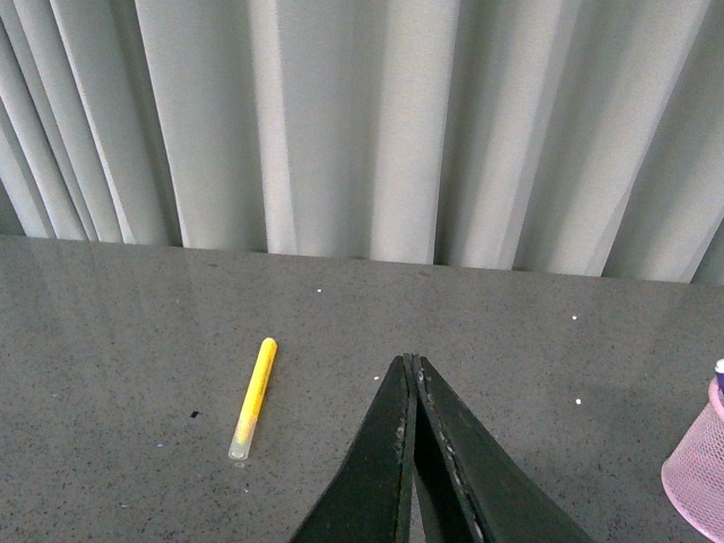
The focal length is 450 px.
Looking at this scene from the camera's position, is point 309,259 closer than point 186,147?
No

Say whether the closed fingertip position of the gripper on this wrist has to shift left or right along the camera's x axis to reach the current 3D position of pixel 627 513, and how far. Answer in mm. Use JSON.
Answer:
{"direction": "right", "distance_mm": 190}

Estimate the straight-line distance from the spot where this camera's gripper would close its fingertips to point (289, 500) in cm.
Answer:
27.8

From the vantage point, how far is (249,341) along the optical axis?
48.3 cm

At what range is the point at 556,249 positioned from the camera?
63.5cm

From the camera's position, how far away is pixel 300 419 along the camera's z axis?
1.300 ft

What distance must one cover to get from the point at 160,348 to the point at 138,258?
206 mm

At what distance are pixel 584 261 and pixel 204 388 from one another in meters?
0.511

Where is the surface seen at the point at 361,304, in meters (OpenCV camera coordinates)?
(-0.001, 0.033, 0.549)

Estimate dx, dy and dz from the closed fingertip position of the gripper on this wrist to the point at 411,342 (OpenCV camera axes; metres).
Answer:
(0.045, 0.049, 0.390)

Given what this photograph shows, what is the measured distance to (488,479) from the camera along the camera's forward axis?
0.064 metres

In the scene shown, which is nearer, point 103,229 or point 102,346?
point 102,346

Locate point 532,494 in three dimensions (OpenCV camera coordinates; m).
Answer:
(0.023, 0.030, 0.062)

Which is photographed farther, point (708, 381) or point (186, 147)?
point (186, 147)

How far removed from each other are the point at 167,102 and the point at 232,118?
0.078 metres

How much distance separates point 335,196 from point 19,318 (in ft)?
1.297

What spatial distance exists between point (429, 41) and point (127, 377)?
458 millimetres

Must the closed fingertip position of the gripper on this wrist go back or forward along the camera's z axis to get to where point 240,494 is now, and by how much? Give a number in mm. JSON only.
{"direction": "forward", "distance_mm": 232}

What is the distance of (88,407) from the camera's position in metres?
0.398

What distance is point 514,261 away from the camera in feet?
2.141

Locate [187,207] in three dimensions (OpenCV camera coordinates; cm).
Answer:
(-23.8, -9.6, 61.2)

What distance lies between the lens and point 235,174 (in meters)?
0.614

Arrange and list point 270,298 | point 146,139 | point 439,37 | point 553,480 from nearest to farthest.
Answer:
1. point 553,480
2. point 439,37
3. point 270,298
4. point 146,139

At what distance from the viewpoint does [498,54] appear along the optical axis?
0.496 meters

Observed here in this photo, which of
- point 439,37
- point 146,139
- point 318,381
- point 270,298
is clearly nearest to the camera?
point 318,381

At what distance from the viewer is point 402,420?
0.248 feet

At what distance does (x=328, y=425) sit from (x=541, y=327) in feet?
0.926
